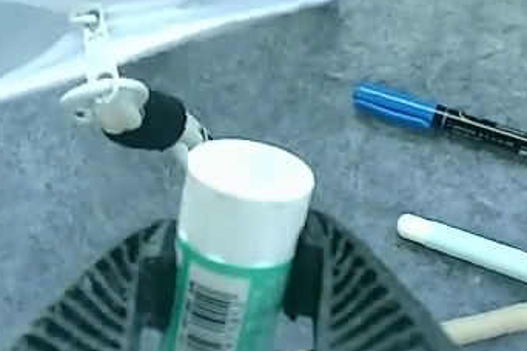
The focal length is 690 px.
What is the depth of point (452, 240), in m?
0.303
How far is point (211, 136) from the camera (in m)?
0.360
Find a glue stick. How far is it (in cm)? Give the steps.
Location: (242, 180)
Edges: (175, 302), (277, 320)
Apparent size = √((277 - 175)² + (320 - 302)²) = 104 px
Real size ≈ 1.8 cm
Distance from the camera = focal length · real size / apparent size = 690 · 1.8 / 104 = 11.9 cm
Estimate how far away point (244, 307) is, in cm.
11.8
